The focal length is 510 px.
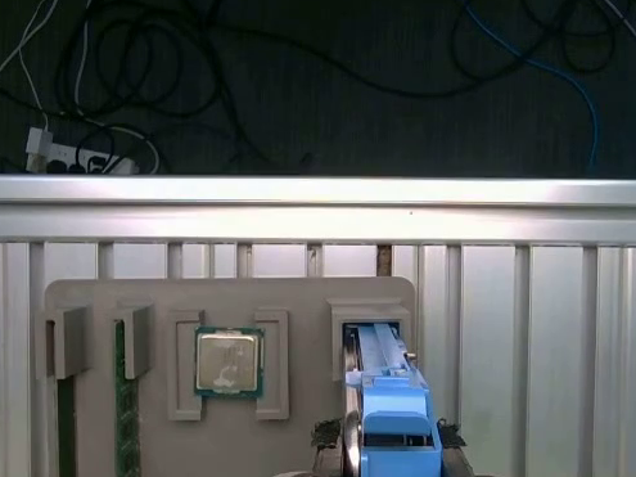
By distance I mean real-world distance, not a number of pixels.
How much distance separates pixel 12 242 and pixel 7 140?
1013 millimetres

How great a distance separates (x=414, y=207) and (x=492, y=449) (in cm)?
14.7

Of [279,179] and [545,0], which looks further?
[545,0]

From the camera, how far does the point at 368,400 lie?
0.137 m

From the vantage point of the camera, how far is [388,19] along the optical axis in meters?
1.092

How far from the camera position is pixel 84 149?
3.683 feet

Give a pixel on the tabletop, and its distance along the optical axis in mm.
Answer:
(572,363), 285 mm

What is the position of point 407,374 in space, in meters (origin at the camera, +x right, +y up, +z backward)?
(0.028, -0.043, -0.158)

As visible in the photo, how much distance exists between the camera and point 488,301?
28.6cm

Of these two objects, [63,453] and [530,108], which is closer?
[63,453]

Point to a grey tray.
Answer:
[303,368]

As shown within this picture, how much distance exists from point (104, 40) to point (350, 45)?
53.1 centimetres

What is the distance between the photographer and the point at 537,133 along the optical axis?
1.087 m

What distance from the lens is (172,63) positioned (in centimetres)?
111.2

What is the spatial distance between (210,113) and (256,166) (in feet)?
0.494

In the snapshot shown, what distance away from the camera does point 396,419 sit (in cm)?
13.1

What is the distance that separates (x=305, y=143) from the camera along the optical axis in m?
1.098

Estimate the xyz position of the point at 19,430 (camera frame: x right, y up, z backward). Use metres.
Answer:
(-0.171, -0.110, -0.294)
